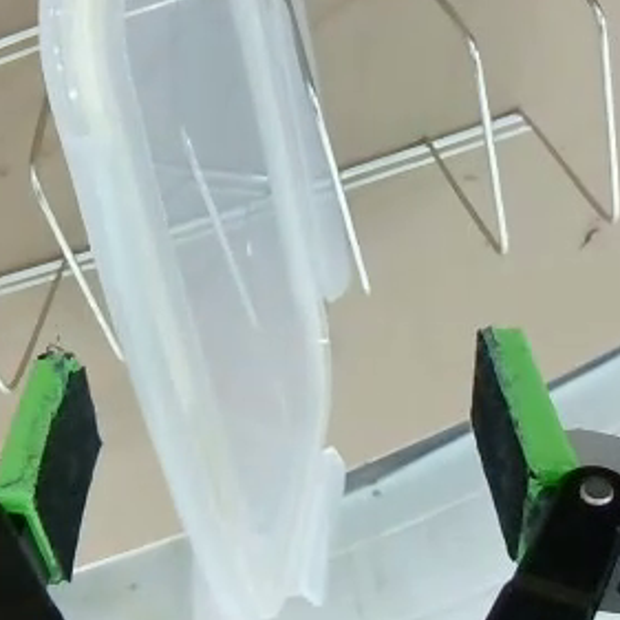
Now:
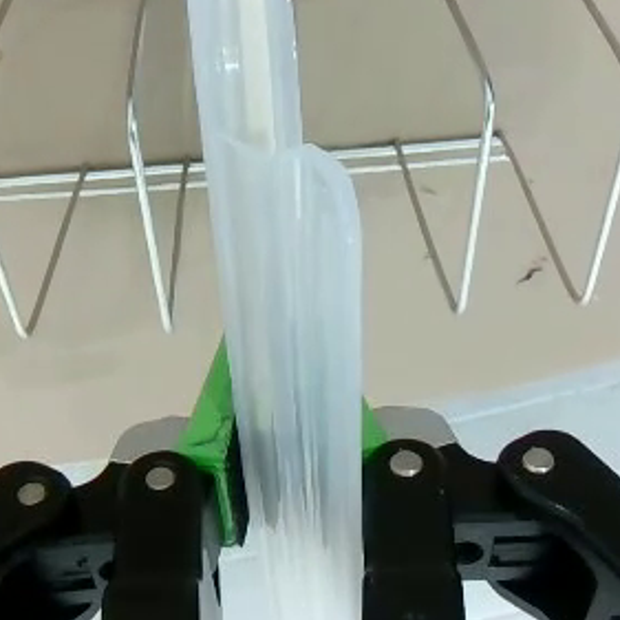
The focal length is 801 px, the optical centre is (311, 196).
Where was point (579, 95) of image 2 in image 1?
[578, 55]
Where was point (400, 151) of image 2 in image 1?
[432, 147]
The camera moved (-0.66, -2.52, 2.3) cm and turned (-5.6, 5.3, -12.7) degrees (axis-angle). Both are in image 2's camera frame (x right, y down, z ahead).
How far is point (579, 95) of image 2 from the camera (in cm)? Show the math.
Match in image 1: (578, 55)
Lens distortion: too large to triangulate
Depth ≈ 26.5 cm
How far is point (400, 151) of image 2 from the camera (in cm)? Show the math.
Match in image 1: (432, 147)
Lens distortion: small
Without the rotation = (432, 147) rotated by (5.6, -5.3, 12.7) degrees = (375, 89)
Disparity in y = 89 − 151 = -62 px
Pixels from centre = 89 − 196 = -107 px
Depth = (focal length × move down − pixels from centre × move ahead) / disparity = (801 × (-2.52) − (-107) × 2.3) / (-62) = (-2018.52 − (-246.1)) / (-62) = -1772.42 / (-62) = 28.6 cm
